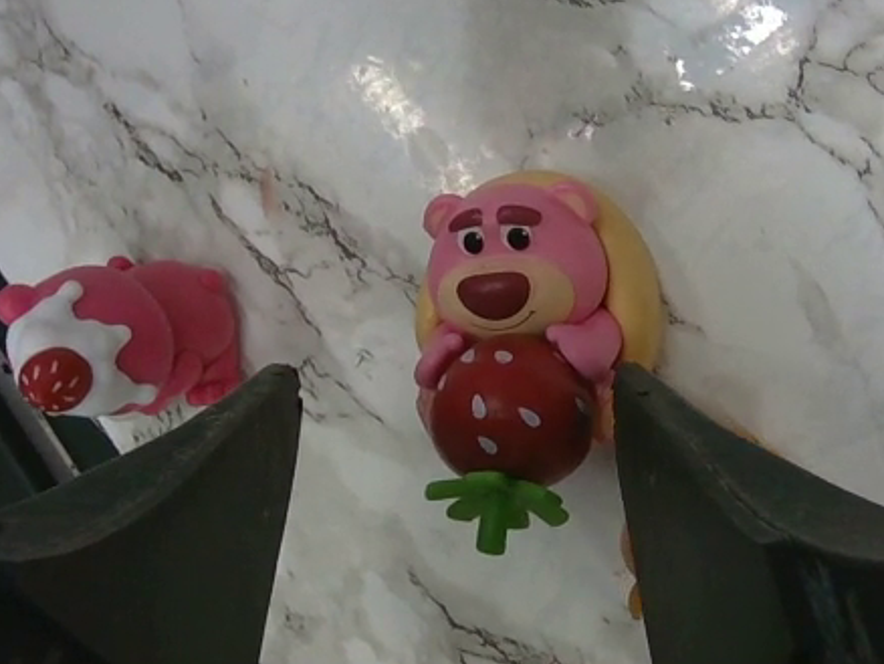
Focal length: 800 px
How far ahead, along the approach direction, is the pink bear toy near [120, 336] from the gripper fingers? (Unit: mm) Roughly 19 millimeters ahead of the tips.
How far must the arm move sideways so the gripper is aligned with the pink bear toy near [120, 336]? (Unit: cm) Just about 7.2 centimeters to the left.
